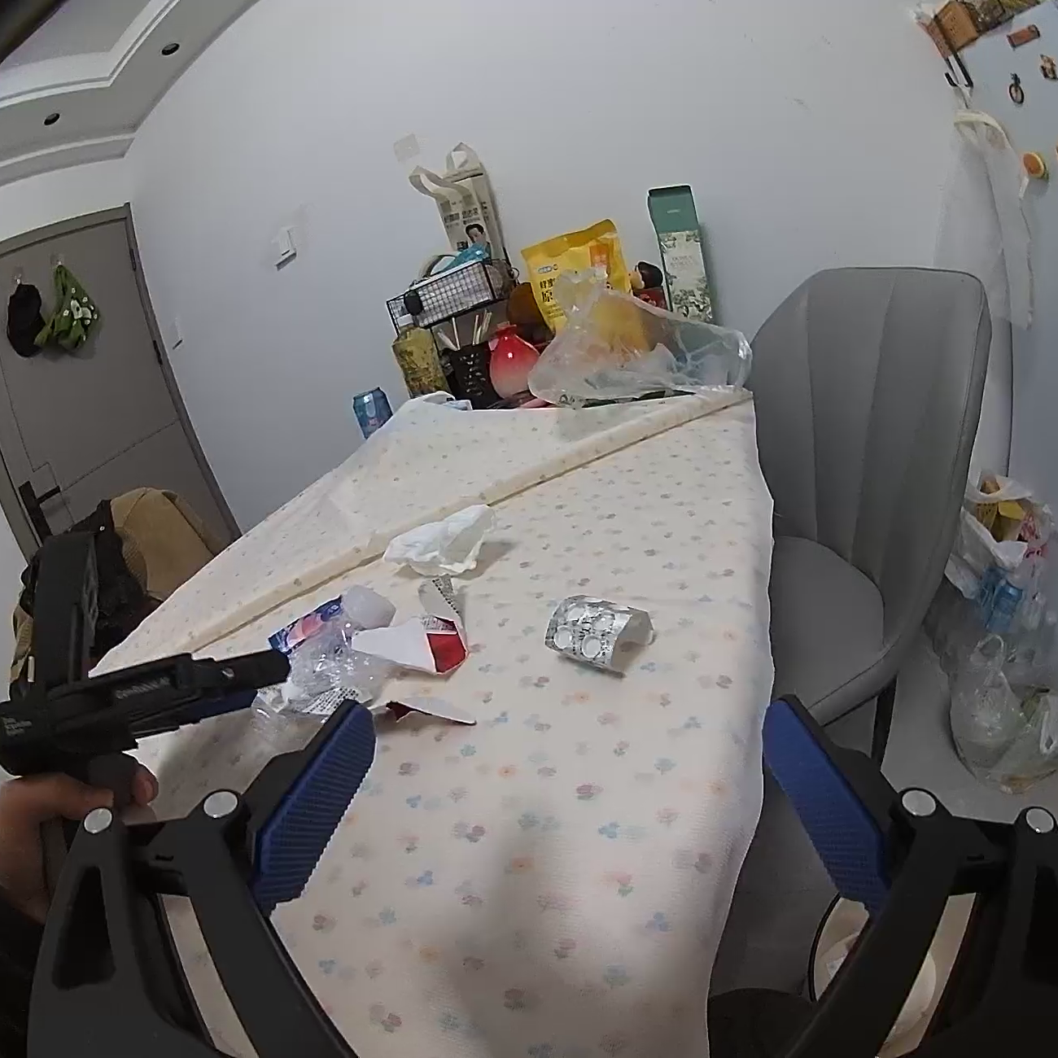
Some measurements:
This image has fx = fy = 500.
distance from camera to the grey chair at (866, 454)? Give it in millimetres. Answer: 644 millimetres
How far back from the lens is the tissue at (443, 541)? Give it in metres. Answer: 0.353 metres
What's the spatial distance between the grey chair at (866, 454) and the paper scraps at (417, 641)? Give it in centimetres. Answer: 68.6 centimetres
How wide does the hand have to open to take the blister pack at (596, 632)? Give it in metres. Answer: 0.033 metres
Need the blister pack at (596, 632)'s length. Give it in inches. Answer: 2.0 inches
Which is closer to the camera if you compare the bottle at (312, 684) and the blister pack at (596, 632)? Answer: the blister pack
